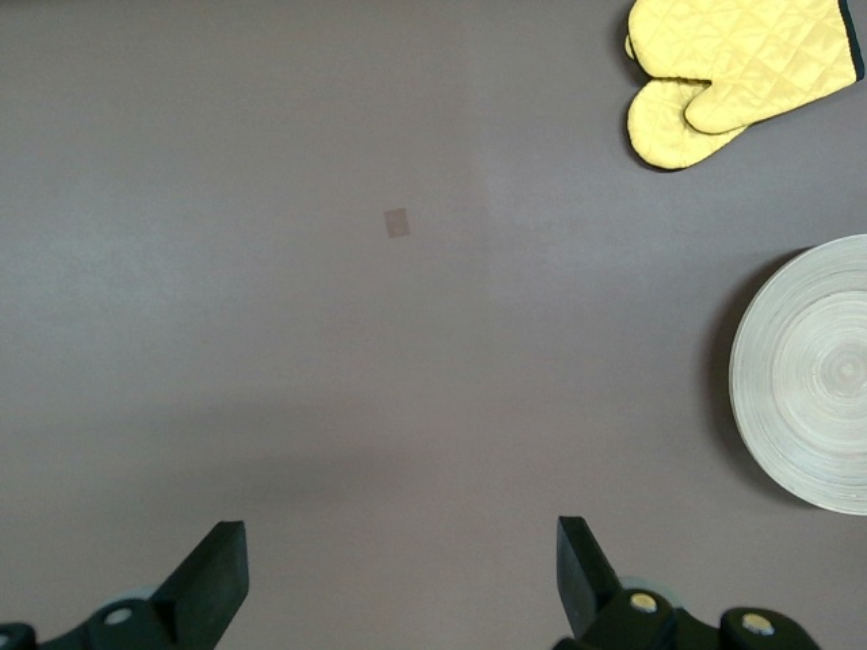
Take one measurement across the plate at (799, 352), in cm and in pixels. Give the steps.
Real size ≈ 25.6 cm
Edges: (798, 256), (798, 496)
Size in the image = 496 - 256 = 240 px
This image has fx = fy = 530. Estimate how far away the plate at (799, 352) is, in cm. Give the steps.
Depth = focal length * real size / size in the image = 530 * 25.6 / 240 = 56.5 cm
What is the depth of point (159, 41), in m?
0.57
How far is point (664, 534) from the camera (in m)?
0.60
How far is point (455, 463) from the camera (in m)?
0.59
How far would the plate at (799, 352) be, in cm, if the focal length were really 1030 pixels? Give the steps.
Depth = focal length * real size / size in the image = 1030 * 25.6 / 240 = 109.9 cm
